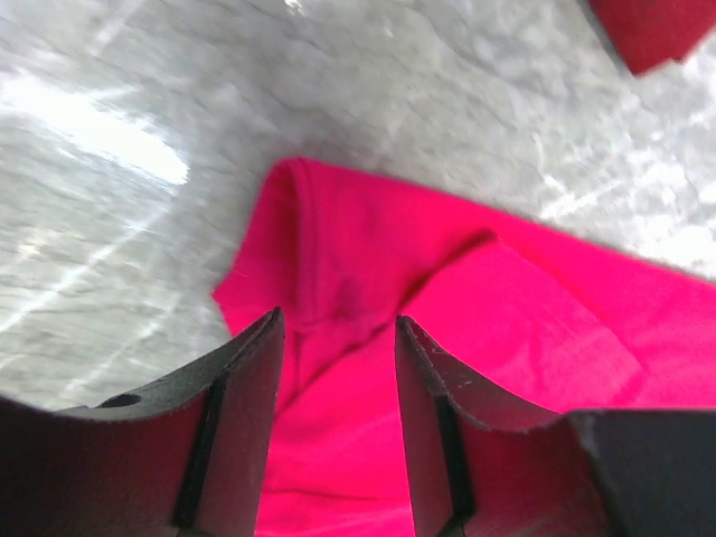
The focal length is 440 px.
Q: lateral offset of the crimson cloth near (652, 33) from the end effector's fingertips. 107 millimetres to the right
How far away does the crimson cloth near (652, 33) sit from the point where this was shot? around 149 millimetres
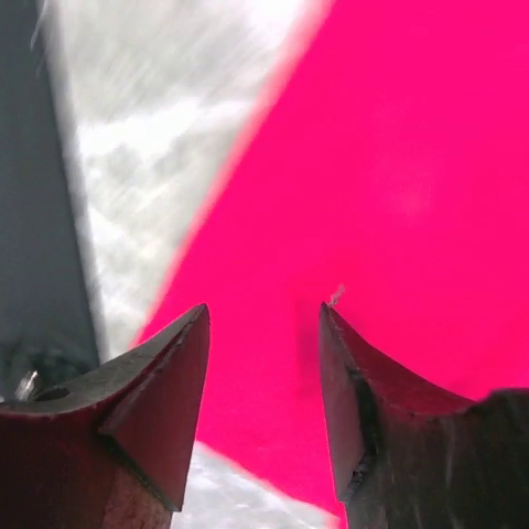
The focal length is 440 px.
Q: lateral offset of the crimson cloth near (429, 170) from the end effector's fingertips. 69 millimetres to the right
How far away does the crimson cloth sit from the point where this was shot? around 184 millimetres
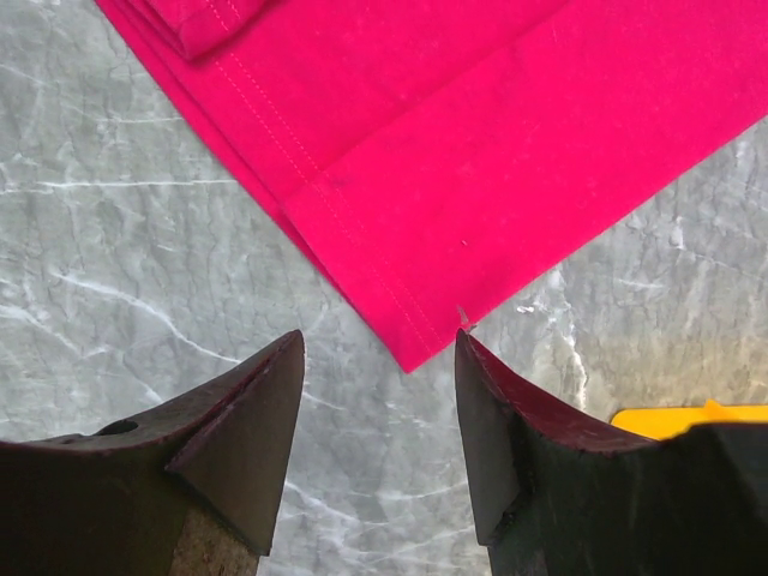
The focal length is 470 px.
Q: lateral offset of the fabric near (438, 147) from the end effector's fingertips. 23 millimetres to the right
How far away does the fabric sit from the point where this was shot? around 191 millimetres
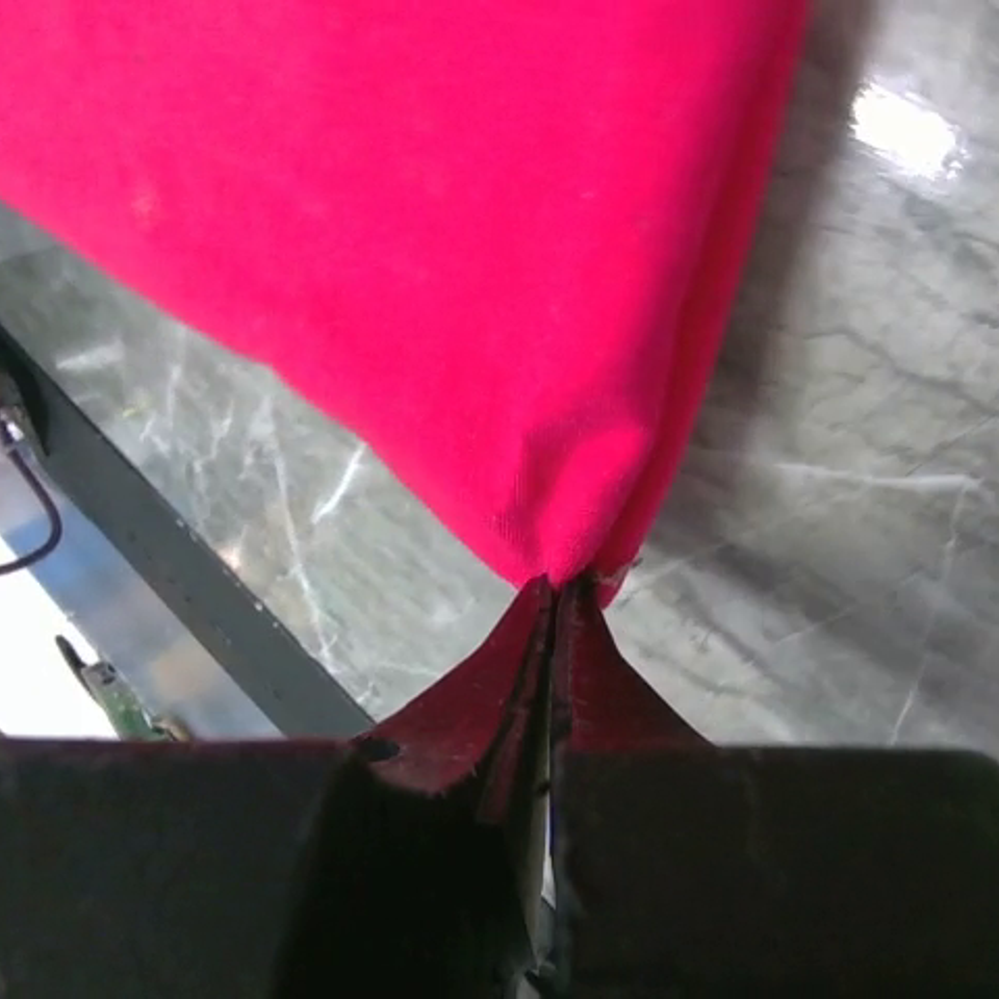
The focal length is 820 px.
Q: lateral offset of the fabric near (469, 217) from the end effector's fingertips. 15 millimetres to the left
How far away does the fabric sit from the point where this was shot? around 139 millimetres
